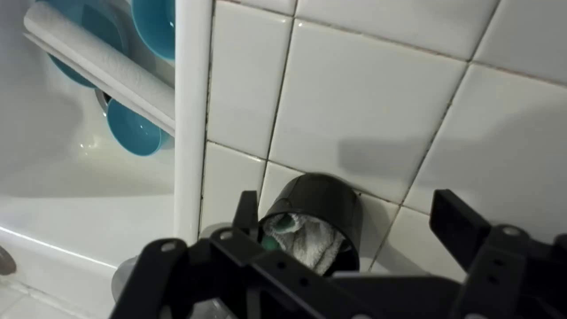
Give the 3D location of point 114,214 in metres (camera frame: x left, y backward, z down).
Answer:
(0.275, -0.523, 0.084)

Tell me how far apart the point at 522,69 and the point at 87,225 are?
22.01 inches

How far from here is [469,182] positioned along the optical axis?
22.7cm

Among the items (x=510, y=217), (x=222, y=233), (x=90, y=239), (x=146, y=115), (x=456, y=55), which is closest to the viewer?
(x=222, y=233)

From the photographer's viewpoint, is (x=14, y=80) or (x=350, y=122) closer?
(x=350, y=122)

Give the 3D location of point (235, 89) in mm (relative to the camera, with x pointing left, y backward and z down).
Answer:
(39, -249, -56)

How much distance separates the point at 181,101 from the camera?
0.875ft

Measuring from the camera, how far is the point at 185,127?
27.7 cm

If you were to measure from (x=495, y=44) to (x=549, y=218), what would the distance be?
0.126 m

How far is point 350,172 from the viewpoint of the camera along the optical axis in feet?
0.825

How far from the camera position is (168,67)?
0.468 metres

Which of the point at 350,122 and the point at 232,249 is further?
the point at 350,122

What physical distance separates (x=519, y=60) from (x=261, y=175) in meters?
0.193

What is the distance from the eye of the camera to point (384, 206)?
0.256 meters

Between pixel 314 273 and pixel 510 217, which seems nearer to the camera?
pixel 314 273

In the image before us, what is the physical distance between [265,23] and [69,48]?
0.310 metres

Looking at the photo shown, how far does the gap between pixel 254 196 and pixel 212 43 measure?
0.468 feet

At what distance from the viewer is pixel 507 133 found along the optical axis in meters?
0.206

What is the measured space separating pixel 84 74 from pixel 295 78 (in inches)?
12.68

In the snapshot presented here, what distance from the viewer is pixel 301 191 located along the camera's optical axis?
240 mm

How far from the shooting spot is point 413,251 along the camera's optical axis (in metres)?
0.266

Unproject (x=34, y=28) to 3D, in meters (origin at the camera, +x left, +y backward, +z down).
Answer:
(0.312, -0.404, -0.166)

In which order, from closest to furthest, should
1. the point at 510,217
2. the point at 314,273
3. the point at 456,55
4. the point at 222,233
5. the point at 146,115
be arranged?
the point at 314,273
the point at 222,233
the point at 456,55
the point at 510,217
the point at 146,115
